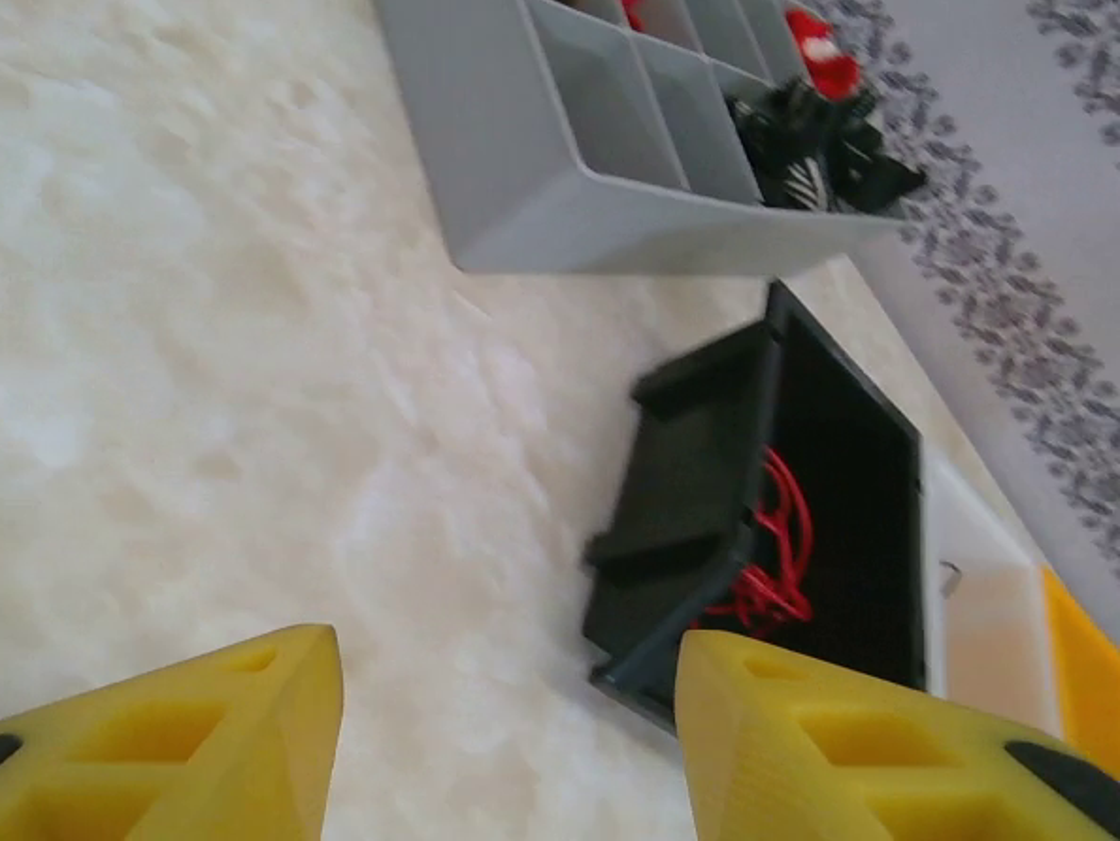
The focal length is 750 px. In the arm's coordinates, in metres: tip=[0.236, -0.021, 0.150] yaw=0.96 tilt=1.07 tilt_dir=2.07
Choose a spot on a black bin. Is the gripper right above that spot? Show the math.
Black bin: pixel (687, 502)
Spot straight below the gripper: (163, 701)
Offset right in the image ≈ 0.161 m
Offset up in the image ≈ 0.076 m
Image right, in the arm's axes = (cos(yaw), sin(yaw)) = (cos(0.96), sin(0.96)) = (0.574, 0.819)
Image up, in the arm's axes = (-sin(yaw), cos(yaw)) = (-0.819, 0.574)
Move = offset right × image right + offset up × image up = 0.161 × (0.574, 0.819) + 0.076 × (-0.819, 0.574) = (0.030, 0.175) m
Goal = tip + move = (0.236, -0.021) + (0.030, 0.175) = (0.266, 0.154) m
Distance to move = √(0.030² + 0.175²) = 0.178 m
Lined up (within 0.02 m)? 0.178 ≥ 0.02, so no
